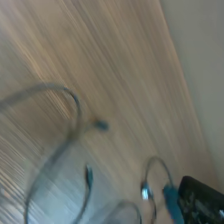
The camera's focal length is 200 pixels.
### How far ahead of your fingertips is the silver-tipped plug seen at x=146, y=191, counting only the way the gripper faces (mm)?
Still 277 millimeters.

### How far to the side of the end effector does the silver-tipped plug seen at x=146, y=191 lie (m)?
Approximately 0.148 meters right.

